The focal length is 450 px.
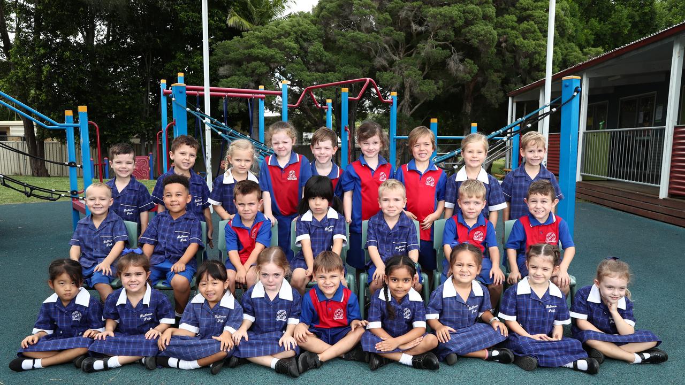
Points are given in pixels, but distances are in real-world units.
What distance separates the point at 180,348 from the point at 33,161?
56.0ft

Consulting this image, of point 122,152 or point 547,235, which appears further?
point 122,152

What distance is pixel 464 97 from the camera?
16.1m

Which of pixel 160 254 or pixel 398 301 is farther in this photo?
pixel 160 254

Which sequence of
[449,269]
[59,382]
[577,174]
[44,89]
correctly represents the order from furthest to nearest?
[44,89] → [577,174] → [449,269] → [59,382]

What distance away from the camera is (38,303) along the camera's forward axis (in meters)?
3.30

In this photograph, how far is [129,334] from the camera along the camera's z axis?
8.30ft

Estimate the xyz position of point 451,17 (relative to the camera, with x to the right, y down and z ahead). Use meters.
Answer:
(3.41, -5.46, 14.13)

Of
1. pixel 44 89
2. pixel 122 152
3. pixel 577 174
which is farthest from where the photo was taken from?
pixel 44 89

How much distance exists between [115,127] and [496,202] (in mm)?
14961

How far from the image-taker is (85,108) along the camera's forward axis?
13.3ft

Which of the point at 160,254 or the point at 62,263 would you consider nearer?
the point at 62,263

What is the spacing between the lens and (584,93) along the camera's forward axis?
931cm

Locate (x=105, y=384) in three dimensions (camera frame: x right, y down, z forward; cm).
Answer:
(-115, 93, 218)

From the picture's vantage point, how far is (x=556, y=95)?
42.2 ft

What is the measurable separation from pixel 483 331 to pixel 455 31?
1418cm

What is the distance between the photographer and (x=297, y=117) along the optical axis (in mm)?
16828

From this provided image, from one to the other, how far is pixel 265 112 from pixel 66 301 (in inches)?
563

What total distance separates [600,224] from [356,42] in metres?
10.5

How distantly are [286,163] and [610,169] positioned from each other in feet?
26.8

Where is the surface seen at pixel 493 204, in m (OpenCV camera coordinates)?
(1.02, 0.08, 3.05)

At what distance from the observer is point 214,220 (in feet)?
22.8

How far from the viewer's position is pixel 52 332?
8.27 ft
